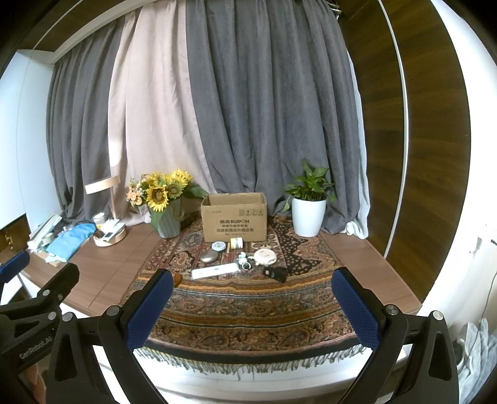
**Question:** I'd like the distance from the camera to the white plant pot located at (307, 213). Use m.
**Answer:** about 0.682m

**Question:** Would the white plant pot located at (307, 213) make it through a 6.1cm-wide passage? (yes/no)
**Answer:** no

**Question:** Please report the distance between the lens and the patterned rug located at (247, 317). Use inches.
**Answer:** about 15.1in

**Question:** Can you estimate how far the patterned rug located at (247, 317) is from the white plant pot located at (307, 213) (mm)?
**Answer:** about 435mm

